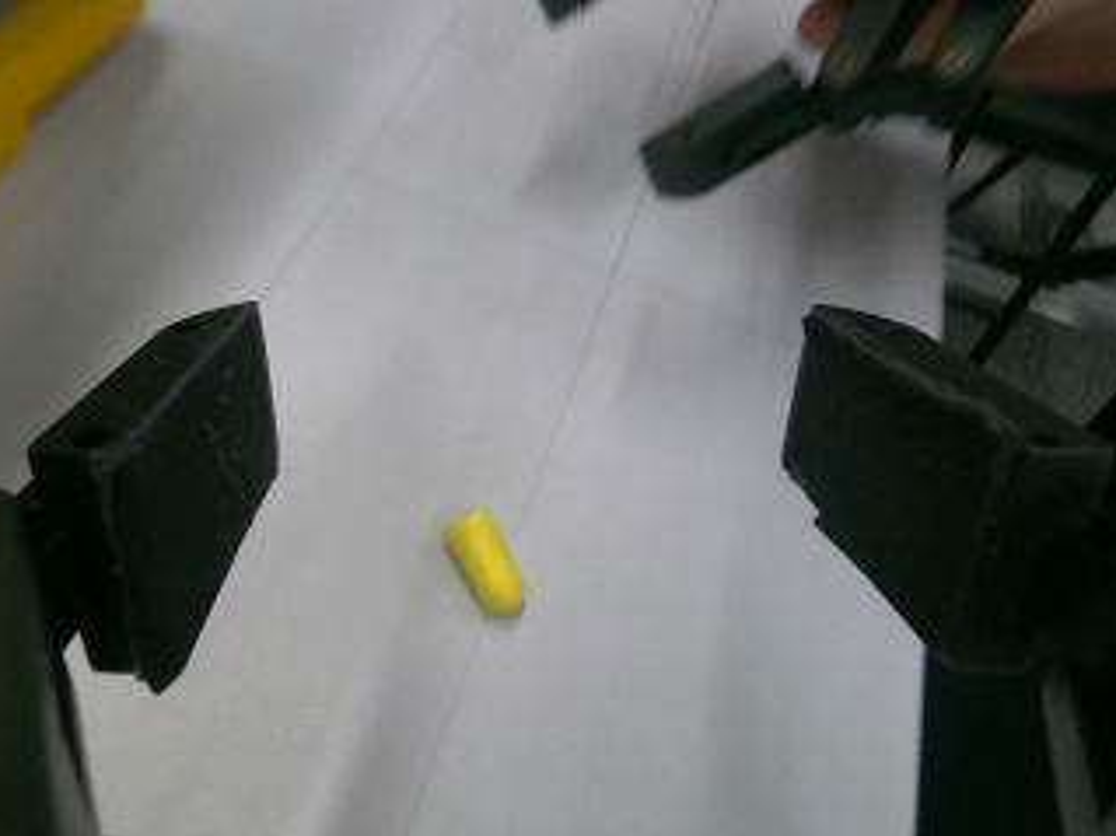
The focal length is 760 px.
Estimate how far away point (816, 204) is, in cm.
27.4
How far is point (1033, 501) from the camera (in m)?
0.075
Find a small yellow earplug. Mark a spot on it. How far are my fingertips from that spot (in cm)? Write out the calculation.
Where the fingertips would meet: at (513, 387), depth ≈ 10.8 cm
Small yellow earplug: at (488, 564), depth ≈ 17.9 cm
Ahead = object depth - fingertip depth = 17.9 - 10.8 = 7.1 cm
Right of the fingertips ≈ -0.3 cm
Down from the fingertips ≈ 3.9 cm
Total distance = √(ahead² + right² + down²) = √(7.1² + (-0.3)² + 3.9²) = 8.1 cm
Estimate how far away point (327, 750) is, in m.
0.163
